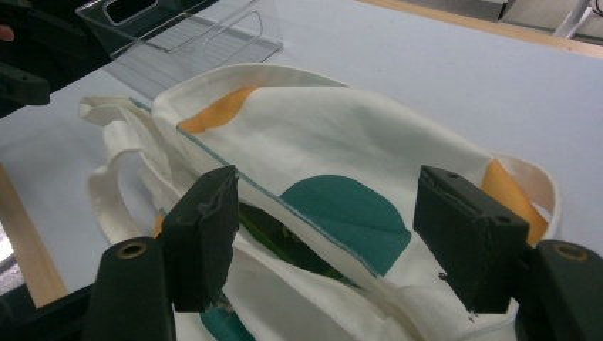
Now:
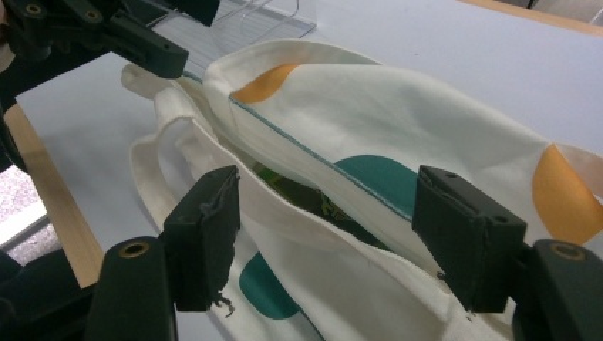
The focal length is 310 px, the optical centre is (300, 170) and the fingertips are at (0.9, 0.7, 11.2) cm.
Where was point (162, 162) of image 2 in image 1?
[123, 191]
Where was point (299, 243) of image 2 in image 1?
[253, 272]
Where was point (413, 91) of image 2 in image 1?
[365, 111]
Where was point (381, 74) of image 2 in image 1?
[334, 95]
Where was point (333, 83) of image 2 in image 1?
[289, 105]
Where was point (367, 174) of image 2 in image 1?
[325, 194]
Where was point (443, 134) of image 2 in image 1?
[396, 152]
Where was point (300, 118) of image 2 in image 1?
[260, 141]
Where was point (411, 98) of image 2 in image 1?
[364, 118]
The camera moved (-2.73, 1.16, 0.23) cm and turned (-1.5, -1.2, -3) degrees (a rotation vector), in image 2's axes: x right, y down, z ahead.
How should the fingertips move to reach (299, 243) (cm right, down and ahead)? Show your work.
In image 1: (253, 272)
Lens distortion: small
Corrected for the turn = (253, 272) rotated by (1.5, 1.2, 3) degrees = (255, 260)
Parallax in x = 255 − 299 = -44 px
Pixels from centre = 255 − 300 = -45 px
Depth = (focal length × move right − pixels from centre × move ahead) ÷ parallax = (310 × (-2.73) − (-45) × 0.23) ÷ (-44) = (-846.3 − (-10.35)) ÷ (-44) = -835.95 ÷ (-44) = 19.0 cm
Right of the camera = (x − centre x) × depth ÷ focal length = (299 − 300) × 19.0 ÷ 310 = -0.1 cm
Down from the camera = (y − centre y) × depth ÷ focal length = (243 − 170) × 19.0 ÷ 310 = 4.5 cm
Offset = (right, down, depth) − fingertips = (-0.1, 4.5, 19.0) − (0.9, 0.7, 11.2) = (-1.0, 3.8, 7.8) cm
Would the fingertips close on that exact spot? no
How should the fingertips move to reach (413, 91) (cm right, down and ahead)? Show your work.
In image 1: (365, 111)
Lens distortion: small
Corrected for the turn = (365, 111) rotated by (1.5, 1.2, 3) degrees = (375, 106)
Parallax in x = 375 − 413 = -38 px
Pixels from centre = 375 − 300 = 75 px
Depth = (focal length × move right − pixels from centre × move ahead) ÷ parallax = (310 × (-2.73) − 75 × 0.23) ÷ (-38) = (-846.3 − 17.25) ÷ (-38) = -863.55 ÷ (-38) = 22.7 cm
Right of the camera = (x − centre x) × depth ÷ focal length = (413 − 300) × 22.7 ÷ 310 = 8.3 cm
Down from the camera = (y − centre y) × depth ÷ focal length = (91 − 170) × 22.7 ÷ 310 = -5.8 cm
Offset = (right, down, depth) − fingertips = (8.3, -5.8, 22.7) − (0.9, 0.7, 11.2) = (7.4, -6.5, 11.5) cm
Would the fingertips close on that exact spot? no
